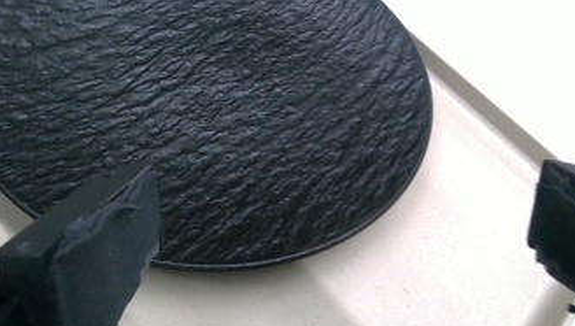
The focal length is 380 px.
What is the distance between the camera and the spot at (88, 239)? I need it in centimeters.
The range from the camera to the spot at (88, 239) is 6.6 cm.
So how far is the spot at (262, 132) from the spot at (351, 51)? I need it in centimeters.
The spot at (262, 132) and the spot at (351, 51) sit about 7.4 cm from each other.
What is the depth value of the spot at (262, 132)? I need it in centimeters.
The camera is separated from the spot at (262, 132) by 17.7 cm.
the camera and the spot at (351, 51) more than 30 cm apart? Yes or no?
No
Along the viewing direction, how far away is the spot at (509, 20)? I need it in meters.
The spot at (509, 20) appears at a camera distance of 0.288 m.
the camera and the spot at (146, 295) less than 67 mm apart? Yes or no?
No
